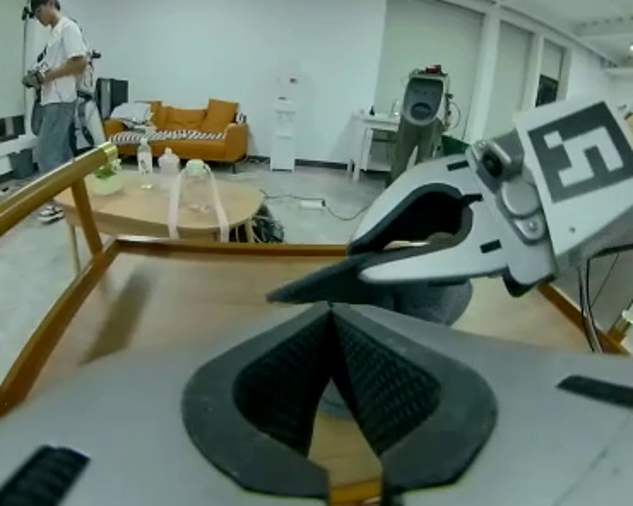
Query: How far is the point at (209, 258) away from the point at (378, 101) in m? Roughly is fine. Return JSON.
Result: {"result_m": 3.3}
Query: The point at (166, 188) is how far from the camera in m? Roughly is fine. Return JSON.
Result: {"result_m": 1.0}
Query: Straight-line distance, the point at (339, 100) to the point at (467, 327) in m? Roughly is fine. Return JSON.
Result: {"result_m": 3.2}
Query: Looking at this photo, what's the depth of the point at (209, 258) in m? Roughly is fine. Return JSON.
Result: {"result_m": 0.4}
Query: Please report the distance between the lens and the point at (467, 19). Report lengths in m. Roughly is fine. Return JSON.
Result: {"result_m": 2.2}
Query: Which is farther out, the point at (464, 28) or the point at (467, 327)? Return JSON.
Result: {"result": "point at (464, 28)"}
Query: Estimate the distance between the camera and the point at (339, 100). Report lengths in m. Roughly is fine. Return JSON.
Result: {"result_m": 2.8}
